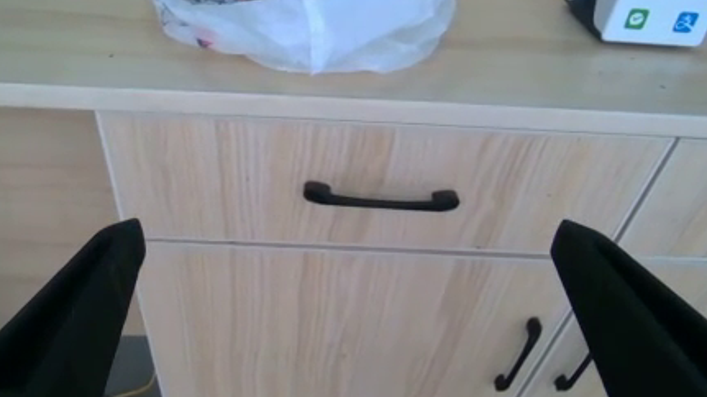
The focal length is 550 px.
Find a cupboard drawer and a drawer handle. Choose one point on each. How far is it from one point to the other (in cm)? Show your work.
Cupboard drawer: pixel (212, 174), depth ≈ 44.8 cm
Drawer handle: pixel (442, 204), depth ≈ 45.9 cm
Gap in the image plane ≈ 19.2 cm
Depth gap = 45.9 - 44.8 = 1.1 cm
Distance = sqrt(gap in the image plane^2 + depth gap^2) = sqrt(19.2^2 + 1.1^2) = 19.2 cm
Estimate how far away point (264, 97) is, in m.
0.400
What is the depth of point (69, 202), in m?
1.065
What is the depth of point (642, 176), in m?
0.456
